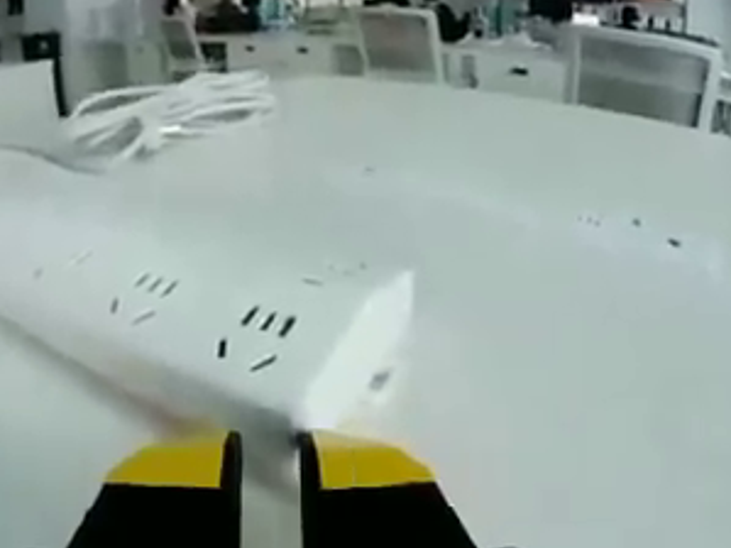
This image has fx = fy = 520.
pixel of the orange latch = No orange latch visible
point (658,192) z-depth = 37.8 centimetres
point (605,316) distance from viewpoint = 21.6 centimetres
farthest of point (470,218) and the strip @ (189,302) = Point (470,218)
